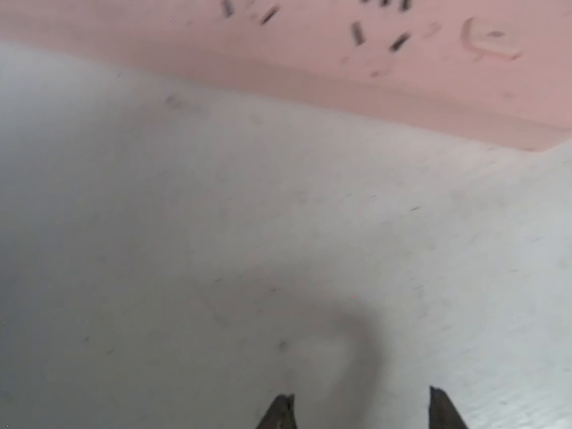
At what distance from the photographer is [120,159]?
5.69 inches

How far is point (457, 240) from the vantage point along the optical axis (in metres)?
0.117

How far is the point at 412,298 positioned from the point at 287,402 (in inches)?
2.15

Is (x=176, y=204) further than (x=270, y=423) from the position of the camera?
Yes

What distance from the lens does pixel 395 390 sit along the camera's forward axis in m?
0.114

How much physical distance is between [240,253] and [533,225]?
10.9 centimetres

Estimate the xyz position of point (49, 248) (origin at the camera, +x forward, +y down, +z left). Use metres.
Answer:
(0.144, 0.012, 0.082)

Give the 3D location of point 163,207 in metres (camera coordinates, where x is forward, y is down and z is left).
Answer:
(0.139, -0.002, 0.043)

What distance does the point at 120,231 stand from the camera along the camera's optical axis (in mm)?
140

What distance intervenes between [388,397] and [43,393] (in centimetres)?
11.8

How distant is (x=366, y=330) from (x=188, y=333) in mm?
63

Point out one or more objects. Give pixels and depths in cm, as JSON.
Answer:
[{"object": "pink power strip", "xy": [264, 17], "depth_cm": 11.2}]

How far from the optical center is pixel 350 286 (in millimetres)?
122

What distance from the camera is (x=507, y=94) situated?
9.5cm

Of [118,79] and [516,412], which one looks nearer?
[516,412]

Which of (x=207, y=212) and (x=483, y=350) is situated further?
(x=207, y=212)

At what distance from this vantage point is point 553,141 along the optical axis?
0.337 feet

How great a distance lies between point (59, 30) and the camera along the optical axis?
0.138 m
